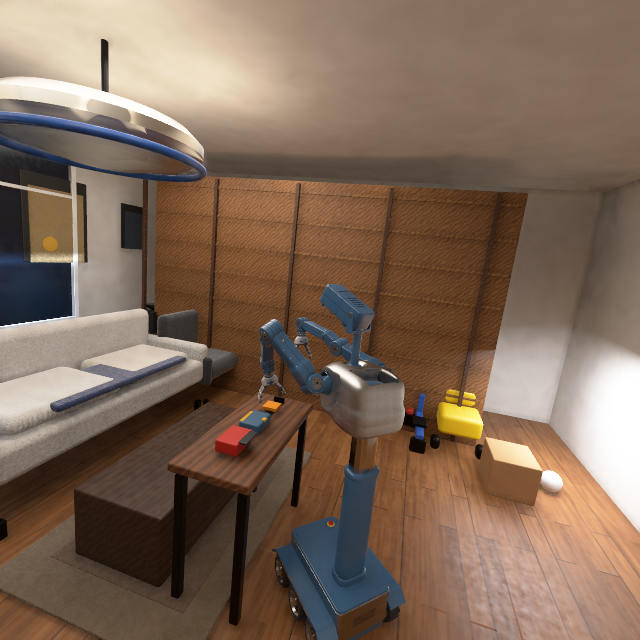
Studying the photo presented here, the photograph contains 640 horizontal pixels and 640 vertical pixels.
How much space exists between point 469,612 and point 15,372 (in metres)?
3.531

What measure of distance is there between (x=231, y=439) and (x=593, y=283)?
4456 millimetres

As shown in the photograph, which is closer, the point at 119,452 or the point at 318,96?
the point at 318,96

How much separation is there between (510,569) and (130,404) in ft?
10.047

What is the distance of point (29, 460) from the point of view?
2.126 meters

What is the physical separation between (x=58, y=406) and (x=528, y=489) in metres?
3.676

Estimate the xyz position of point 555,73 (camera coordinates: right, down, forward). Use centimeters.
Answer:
(128.6, -134.6, 186.2)

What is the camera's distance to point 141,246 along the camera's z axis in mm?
4986

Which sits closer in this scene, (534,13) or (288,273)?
(534,13)

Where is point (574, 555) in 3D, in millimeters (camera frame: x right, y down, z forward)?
(1811, 1676, 2426)

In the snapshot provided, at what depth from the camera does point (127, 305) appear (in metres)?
4.999

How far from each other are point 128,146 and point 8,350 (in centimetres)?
191.1

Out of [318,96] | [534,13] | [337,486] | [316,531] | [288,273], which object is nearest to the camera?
[534,13]

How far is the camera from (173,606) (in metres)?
1.776

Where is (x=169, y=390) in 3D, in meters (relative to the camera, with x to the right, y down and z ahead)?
(-1.468, 0.688, 3.326)

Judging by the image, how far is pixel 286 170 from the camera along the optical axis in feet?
15.548

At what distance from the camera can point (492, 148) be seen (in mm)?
3068

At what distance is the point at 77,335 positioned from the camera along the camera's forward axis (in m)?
3.110

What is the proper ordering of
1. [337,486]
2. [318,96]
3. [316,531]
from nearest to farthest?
[316,531]
[318,96]
[337,486]

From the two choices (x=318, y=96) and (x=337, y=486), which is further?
(x=337, y=486)

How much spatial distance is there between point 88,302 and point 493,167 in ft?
16.639

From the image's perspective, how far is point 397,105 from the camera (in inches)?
96.03

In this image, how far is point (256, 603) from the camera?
1.859m
